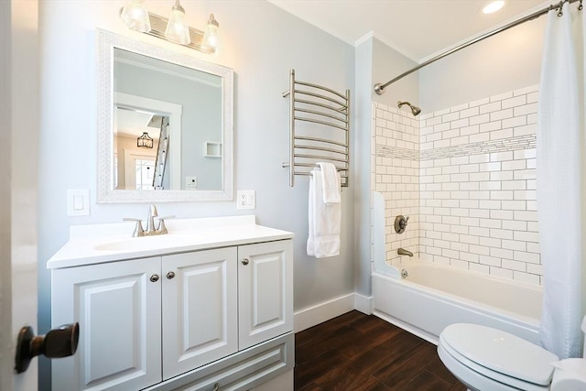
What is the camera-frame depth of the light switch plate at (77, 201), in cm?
117.1
